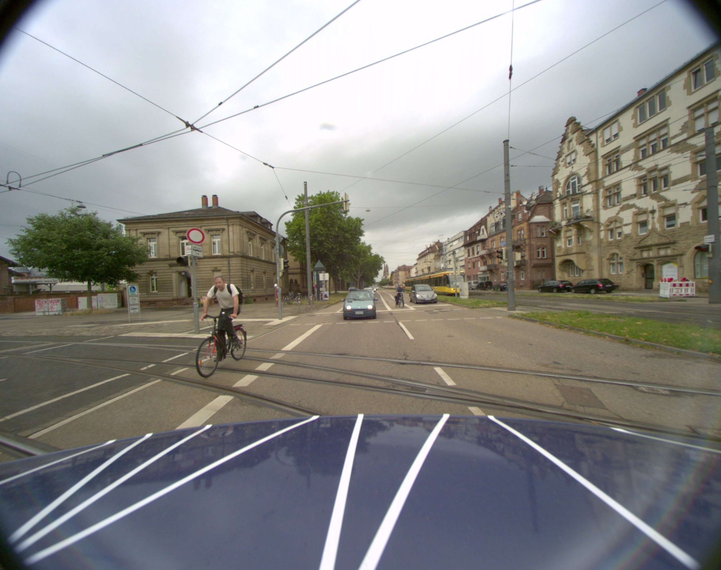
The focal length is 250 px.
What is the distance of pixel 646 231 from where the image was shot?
24.0 meters

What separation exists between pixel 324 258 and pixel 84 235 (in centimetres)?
2565

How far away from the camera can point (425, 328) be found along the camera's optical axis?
9548 mm

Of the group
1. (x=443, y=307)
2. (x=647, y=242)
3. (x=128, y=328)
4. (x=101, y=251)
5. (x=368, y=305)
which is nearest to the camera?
(x=368, y=305)

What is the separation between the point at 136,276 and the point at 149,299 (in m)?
4.39

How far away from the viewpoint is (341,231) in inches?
1522

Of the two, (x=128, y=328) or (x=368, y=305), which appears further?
(x=128, y=328)

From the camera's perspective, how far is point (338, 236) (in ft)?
136

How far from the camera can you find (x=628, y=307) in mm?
13003

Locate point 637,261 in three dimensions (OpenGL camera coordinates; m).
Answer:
(27.20, 2.56, -25.03)

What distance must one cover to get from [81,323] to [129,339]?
11546 mm

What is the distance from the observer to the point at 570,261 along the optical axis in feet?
109

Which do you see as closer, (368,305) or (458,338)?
(458,338)

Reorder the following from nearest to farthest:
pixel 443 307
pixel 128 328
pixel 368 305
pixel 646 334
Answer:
pixel 646 334 < pixel 368 305 < pixel 128 328 < pixel 443 307

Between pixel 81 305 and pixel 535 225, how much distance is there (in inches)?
2417

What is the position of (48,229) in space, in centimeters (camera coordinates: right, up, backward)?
(-2427, 454, -1962)

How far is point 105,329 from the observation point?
13.4 meters

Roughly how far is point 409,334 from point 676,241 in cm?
2910

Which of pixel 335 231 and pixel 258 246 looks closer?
pixel 258 246

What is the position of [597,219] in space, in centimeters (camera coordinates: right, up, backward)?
(2691, 781, -2887)

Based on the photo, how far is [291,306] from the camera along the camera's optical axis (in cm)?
2314

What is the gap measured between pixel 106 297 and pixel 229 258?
46.4 feet

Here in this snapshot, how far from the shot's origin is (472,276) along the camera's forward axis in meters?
67.3
